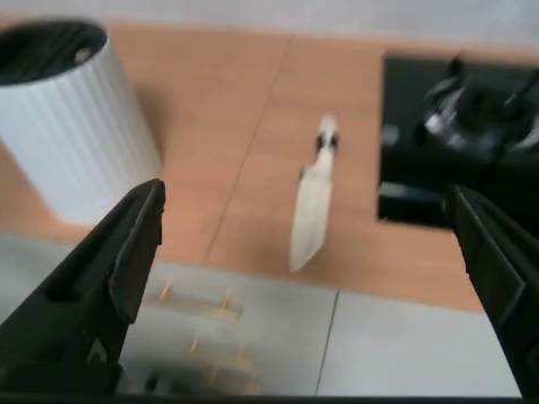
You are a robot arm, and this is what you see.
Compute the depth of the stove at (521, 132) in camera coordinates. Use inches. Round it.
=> 21 in from the camera.
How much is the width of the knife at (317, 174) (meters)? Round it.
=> Something like 0.04 m.
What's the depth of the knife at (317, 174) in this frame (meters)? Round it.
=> 0.49 m from the camera.
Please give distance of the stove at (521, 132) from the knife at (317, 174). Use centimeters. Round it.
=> roughly 32 cm
